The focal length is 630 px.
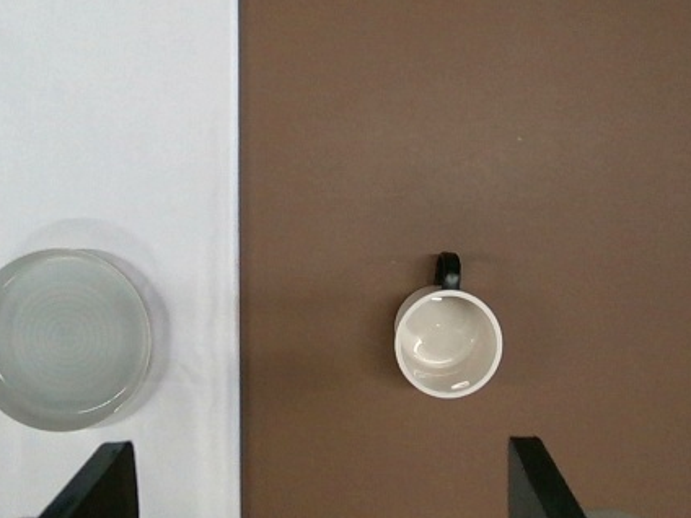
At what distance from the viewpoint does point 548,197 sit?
2.048 ft

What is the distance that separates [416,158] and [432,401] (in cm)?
24.6

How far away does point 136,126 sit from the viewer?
63.6 centimetres

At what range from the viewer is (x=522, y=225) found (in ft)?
2.060

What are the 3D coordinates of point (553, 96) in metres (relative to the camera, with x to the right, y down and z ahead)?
(0.208, -0.162, 0.615)

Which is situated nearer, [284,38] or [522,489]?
[522,489]

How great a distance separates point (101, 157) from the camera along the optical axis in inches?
25.20

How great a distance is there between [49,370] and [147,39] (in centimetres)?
34.9

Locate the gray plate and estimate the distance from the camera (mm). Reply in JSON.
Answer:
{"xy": [61, 336], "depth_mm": 649}

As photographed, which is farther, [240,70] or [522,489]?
[240,70]

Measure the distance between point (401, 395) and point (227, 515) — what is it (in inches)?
8.53

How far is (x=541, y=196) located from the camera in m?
0.624

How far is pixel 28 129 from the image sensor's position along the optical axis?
0.641 m

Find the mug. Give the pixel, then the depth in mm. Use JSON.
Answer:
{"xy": [448, 341], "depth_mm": 637}

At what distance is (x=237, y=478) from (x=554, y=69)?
523mm

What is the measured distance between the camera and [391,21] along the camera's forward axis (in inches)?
24.25

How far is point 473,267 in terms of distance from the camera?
63.4cm

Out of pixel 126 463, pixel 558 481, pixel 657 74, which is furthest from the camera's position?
pixel 657 74

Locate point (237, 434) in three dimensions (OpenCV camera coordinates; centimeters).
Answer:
(-11.0, 17.7, 65.5)
